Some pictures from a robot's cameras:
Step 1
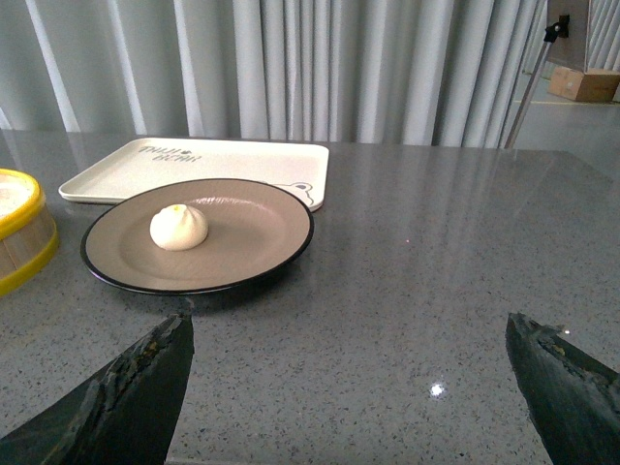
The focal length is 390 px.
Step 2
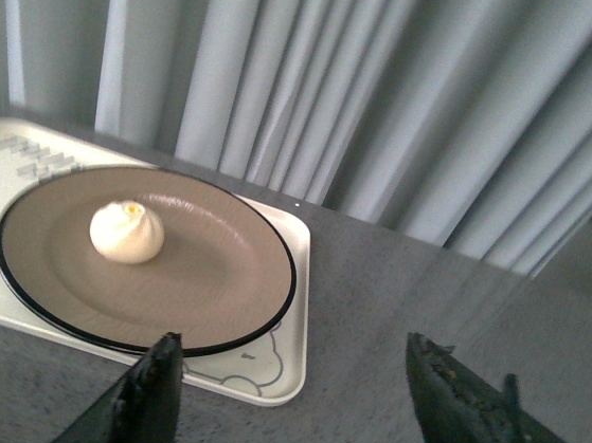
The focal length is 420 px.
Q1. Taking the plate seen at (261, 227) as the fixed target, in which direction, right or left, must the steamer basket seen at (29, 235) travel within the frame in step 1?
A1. Right.

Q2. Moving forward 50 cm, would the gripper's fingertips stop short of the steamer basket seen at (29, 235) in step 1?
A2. No.

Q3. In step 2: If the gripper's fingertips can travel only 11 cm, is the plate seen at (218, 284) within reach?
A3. No.

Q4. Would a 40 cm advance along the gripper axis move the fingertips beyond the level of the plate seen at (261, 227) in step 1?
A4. Yes.

